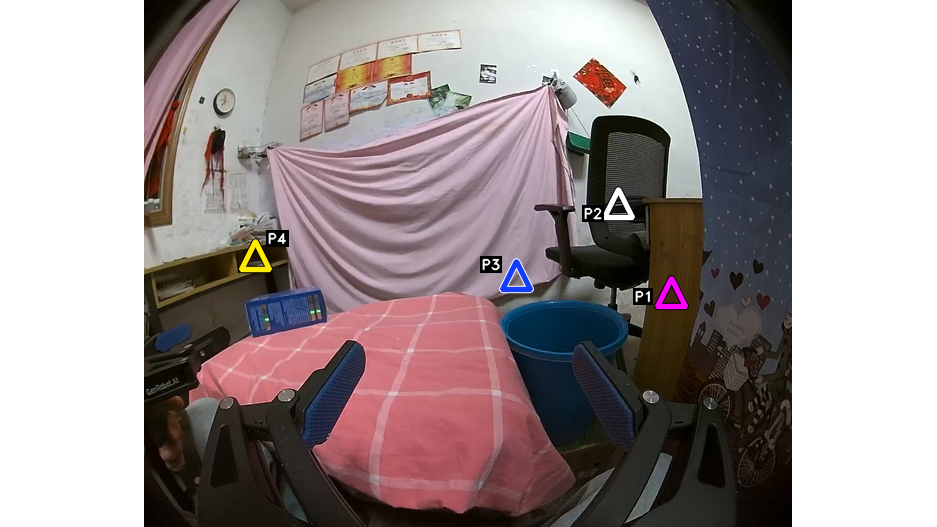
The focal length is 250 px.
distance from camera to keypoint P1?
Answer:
Roughly 0.541 m
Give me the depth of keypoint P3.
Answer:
Roughly 1.328 m
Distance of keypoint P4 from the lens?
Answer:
Roughly 1.029 m
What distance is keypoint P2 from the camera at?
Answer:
Roughly 0.678 m
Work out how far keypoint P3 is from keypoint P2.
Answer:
Roughly 0.729 m
